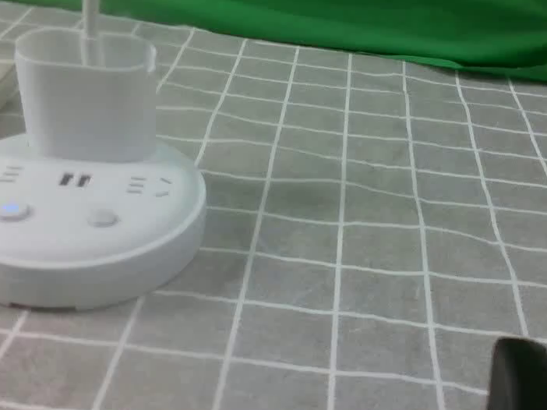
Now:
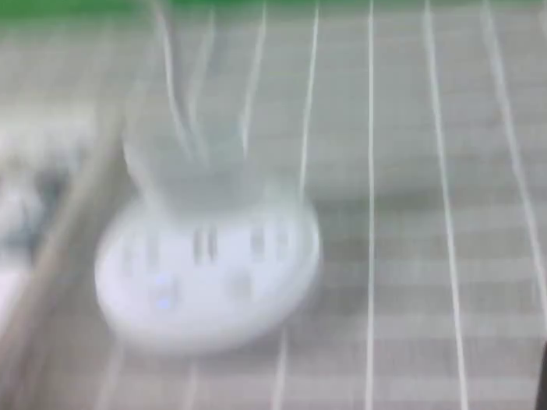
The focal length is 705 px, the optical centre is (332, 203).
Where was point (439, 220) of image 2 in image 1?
[331, 217]
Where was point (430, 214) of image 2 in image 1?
[323, 211]
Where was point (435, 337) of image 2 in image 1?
[311, 312]
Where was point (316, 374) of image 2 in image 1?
[170, 326]
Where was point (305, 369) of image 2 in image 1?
[159, 319]
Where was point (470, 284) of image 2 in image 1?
[354, 274]
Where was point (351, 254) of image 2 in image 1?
[234, 230]
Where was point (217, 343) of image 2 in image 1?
[63, 266]
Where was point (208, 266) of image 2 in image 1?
[74, 194]
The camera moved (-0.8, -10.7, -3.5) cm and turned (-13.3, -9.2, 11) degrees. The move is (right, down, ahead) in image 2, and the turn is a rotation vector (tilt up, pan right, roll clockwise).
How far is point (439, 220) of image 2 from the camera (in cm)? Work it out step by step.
In image 1: (331, 217)
Lens distortion: small
Corrected for the turn = (331, 217) rotated by (13.3, 9.2, -11) degrees = (433, 40)
Parallax in y = 40 - 220 = -180 px
Pixels from centre = 40 - 203 = -163 px
Depth = (focal length × move down - pixels from centre × move ahead) / parallax = (705 × (-10.7) - (-163) × (-3.5)) / (-180) = (-7543.5 - 570.5) / (-180) = -8114 / (-180) = 45.1 cm
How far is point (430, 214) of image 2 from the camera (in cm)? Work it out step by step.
In image 1: (323, 211)
Lens distortion: small
Corrected for the turn = (323, 211) rotated by (13.3, 9.2, -11) degrees = (424, 35)
Parallax in y = 35 - 214 = -179 px
Pixels from centre = 35 - 203 = -168 px
Depth = (focal length × move down - pixels from centre × move ahead) / parallax = (705 × (-10.7) - (-168) × (-3.5)) / (-179) = (-7543.5 - 588) / (-179) = -8131.5 / (-179) = 45.4 cm
